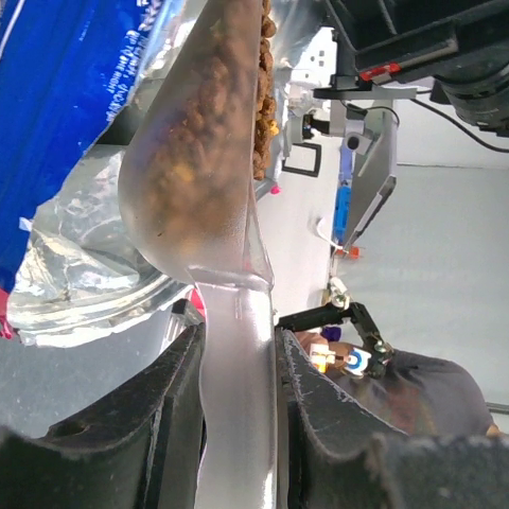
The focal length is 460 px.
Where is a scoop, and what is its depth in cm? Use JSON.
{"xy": [183, 182], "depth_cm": 12.7}
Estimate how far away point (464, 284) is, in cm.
302.6
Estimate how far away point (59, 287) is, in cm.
18.8
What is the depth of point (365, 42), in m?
0.23
